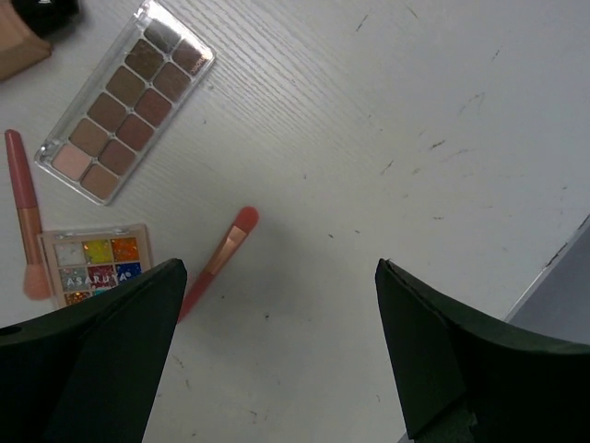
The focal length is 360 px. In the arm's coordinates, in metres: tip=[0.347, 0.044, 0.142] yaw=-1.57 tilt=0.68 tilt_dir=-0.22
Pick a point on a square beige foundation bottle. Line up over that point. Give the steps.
Square beige foundation bottle: at (28, 20)
Going straight down, the gripper lands at: (257, 209)
Error right in the image ≈ -0.129 m
Error up in the image ≈ 0.115 m
Image right, in the arm's axes = (cos(yaw), sin(yaw)) = (cos(-1.57), sin(-1.57)) = (0.001, -1.000)
Image up, in the arm's axes = (-sin(yaw), cos(yaw)) = (1.000, 0.001)
Move = error right × image right + error up × image up = -0.129 × (0.001, -1.000) + 0.115 × (1.000, 0.001) = (0.115, 0.129) m
Goal = tip + move = (0.347, 0.044) + (0.115, 0.129) = (0.462, 0.173) m
Distance to move = √(0.115² + 0.129²) = 0.173 m
Lined up already (within 0.02 m)? 0.173 ≥ 0.02, so no
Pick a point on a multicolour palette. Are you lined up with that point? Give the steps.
Multicolour palette: at (87, 263)
Going straight down, the gripper lands at: (257, 209)
Error right in the image ≈ -0.125 m
Error up in the image ≈ -0.036 m
Image right, in the arm's axes = (cos(yaw), sin(yaw)) = (cos(-1.57), sin(-1.57)) = (0.001, -1.000)
Image up, in the arm's axes = (-sin(yaw), cos(yaw)) = (1.000, 0.001)
Move = error right × image right + error up × image up = -0.125 × (0.001, -1.000) + (-0.036) × (1.000, 0.001) = (-0.036, 0.125) m
Goal = tip + move = (0.347, 0.044) + (-0.036, 0.125) = (0.311, 0.169) m
Distance to move = √((-0.036)² + 0.125²) = 0.130 m
Lined up (within 0.02 m)? 0.130 ≥ 0.02, so no
